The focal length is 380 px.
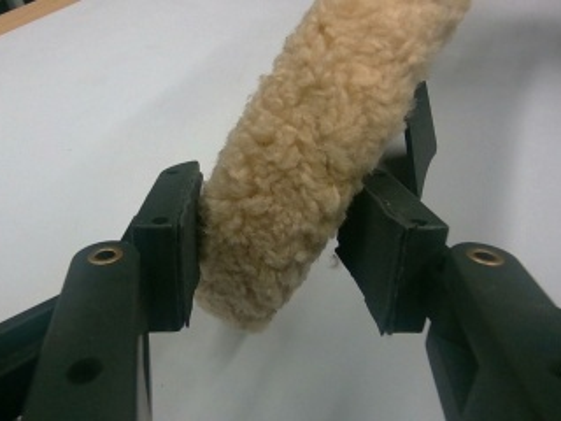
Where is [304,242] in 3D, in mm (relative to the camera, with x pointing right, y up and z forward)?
(5, -8, 92)

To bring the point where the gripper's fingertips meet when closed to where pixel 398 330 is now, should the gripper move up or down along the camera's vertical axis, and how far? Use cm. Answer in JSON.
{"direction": "down", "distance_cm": 3.1}

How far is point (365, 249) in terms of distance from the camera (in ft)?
0.307

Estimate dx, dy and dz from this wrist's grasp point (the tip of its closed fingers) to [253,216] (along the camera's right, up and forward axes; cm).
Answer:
(-0.2, -0.6, -0.9)

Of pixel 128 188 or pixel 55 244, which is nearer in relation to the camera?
pixel 55 244

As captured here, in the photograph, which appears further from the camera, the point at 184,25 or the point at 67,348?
the point at 184,25

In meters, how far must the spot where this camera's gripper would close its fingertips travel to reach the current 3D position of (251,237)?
0.016

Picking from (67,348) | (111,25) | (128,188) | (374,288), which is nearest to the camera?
(67,348)

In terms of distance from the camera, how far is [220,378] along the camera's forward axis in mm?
147

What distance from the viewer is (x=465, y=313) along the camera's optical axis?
2.64 inches

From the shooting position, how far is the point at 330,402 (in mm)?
145

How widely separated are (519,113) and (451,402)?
0.270m

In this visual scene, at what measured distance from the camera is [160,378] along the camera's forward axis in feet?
0.477

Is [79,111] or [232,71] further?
[232,71]

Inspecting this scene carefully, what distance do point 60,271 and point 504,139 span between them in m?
0.274

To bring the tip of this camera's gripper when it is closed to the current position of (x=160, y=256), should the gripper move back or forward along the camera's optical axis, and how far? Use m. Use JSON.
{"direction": "back", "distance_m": 0.030}

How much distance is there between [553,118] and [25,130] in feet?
1.189

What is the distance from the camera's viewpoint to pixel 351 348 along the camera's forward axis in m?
0.159

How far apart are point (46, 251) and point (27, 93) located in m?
0.166

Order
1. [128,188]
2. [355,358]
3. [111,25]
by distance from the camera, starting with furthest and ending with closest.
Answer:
[111,25] > [128,188] > [355,358]

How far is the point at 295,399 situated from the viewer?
145mm

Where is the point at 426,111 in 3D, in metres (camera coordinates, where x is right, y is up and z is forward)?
(0.082, 0.056, 0.223)

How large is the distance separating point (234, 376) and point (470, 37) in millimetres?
364

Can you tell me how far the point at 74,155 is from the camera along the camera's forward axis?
0.756ft

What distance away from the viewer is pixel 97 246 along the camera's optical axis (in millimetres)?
75

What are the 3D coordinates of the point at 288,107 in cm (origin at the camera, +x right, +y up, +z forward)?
(0.2, 2.5, 9.4)

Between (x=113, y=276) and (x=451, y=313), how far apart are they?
63 millimetres
